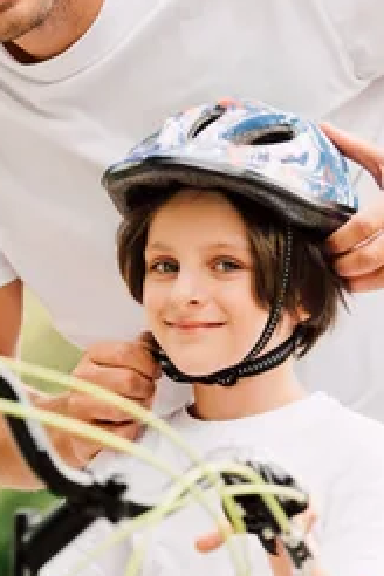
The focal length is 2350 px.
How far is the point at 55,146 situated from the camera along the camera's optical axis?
11.3 feet

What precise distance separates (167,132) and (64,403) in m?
0.39

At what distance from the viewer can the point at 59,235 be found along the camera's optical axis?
3.51 metres

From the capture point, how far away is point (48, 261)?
3.55 meters

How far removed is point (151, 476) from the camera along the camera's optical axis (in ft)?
10.2

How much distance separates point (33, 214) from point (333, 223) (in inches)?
24.2

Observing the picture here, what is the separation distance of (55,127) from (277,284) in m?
0.52

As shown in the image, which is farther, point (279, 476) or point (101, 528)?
point (101, 528)

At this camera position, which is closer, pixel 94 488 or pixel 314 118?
pixel 94 488

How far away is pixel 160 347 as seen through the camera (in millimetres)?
3153

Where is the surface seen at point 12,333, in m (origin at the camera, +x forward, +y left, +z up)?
(3.71, 0.28, -0.07)

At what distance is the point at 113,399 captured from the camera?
213 cm

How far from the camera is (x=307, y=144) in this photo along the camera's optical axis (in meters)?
3.07

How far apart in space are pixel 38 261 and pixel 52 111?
262 mm

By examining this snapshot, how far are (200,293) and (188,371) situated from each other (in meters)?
0.10

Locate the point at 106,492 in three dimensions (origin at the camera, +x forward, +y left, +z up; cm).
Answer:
(214, 8, -19)

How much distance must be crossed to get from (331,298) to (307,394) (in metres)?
0.23

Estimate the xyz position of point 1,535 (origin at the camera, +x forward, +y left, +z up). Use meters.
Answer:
(43.31, 3.50, -4.53)

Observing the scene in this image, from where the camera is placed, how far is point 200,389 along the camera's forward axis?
10.4ft

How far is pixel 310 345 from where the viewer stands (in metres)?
3.14

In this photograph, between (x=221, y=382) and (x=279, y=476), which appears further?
(x=221, y=382)
